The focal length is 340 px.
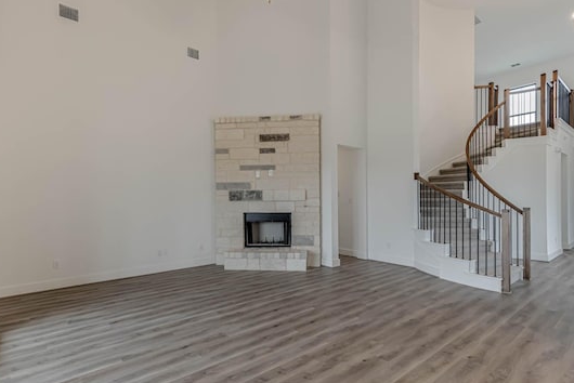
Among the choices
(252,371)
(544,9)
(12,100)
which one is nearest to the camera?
(252,371)

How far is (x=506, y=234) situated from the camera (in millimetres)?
4612

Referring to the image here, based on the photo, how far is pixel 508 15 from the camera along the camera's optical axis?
8.17 meters

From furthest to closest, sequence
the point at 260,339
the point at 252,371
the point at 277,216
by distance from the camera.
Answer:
the point at 277,216, the point at 260,339, the point at 252,371

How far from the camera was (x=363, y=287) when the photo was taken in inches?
192

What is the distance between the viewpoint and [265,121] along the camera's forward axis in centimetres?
645

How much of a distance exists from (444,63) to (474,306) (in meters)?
5.83

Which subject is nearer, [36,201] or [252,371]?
[252,371]

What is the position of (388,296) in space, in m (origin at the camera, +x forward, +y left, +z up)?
(4.43, -1.31, -1.38)

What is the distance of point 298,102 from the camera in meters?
6.42

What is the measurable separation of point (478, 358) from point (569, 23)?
944 cm

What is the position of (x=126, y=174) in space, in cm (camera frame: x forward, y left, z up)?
(548, 263, 27)

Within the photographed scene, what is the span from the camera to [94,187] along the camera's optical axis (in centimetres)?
514

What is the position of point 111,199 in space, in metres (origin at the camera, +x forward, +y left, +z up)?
(5.31, 2.79, -0.13)

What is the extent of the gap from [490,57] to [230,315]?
11075mm

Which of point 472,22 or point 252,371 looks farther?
point 472,22

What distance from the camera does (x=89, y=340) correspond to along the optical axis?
3.10 metres

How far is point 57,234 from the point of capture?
15.7 feet

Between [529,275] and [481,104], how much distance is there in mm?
6274

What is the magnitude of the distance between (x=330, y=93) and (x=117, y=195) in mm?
4077

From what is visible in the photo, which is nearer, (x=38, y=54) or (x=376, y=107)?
(x=38, y=54)

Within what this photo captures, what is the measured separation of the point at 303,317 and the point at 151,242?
10.9 feet

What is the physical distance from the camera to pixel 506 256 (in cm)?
459
